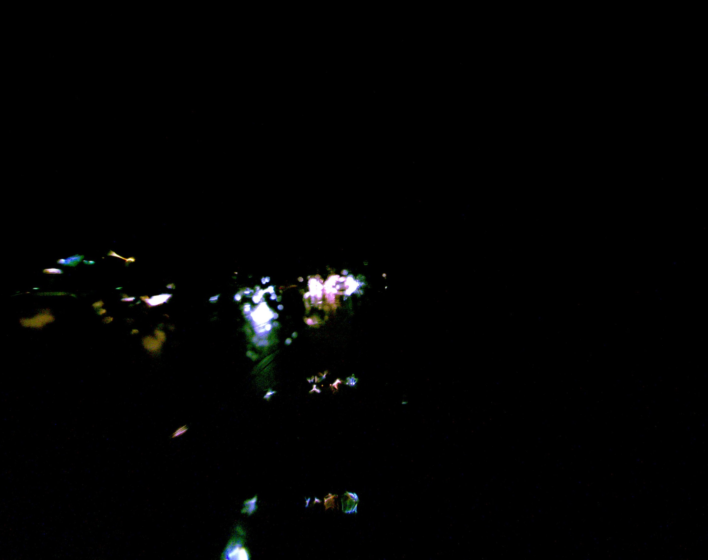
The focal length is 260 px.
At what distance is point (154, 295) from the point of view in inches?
415

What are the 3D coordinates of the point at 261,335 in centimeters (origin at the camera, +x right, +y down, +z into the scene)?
(-285, 163, 772)

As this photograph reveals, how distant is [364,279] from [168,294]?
31.0 meters

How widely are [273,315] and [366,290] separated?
28.9m

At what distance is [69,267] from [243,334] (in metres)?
29.7

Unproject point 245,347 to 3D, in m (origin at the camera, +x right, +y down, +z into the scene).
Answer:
(-2.66, 1.60, 6.21)

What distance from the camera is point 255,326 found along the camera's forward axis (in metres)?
9.13

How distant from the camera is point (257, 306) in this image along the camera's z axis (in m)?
16.9

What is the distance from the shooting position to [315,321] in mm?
10188

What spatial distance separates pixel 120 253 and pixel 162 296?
42.4 metres

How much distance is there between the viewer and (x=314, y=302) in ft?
62.9

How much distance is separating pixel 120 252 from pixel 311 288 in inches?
1175

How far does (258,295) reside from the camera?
20680 mm

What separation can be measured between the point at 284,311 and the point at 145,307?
576cm

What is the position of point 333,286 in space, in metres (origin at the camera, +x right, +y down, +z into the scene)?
(-5.67, 1.85, 59.38)

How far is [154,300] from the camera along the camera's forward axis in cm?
1058

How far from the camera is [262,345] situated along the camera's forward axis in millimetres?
6532

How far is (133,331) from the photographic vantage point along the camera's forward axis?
10.2m
